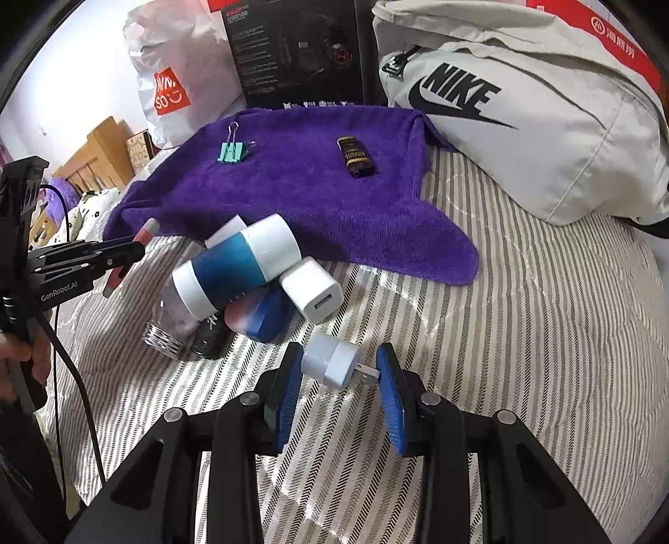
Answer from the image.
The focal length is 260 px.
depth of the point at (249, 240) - 5.5 inches
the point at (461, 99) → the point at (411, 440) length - 10.8 inches
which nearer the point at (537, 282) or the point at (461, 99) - the point at (537, 282)
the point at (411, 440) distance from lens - 2.4 inches
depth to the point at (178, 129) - 13.3 inches
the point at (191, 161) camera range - 11.8 inches
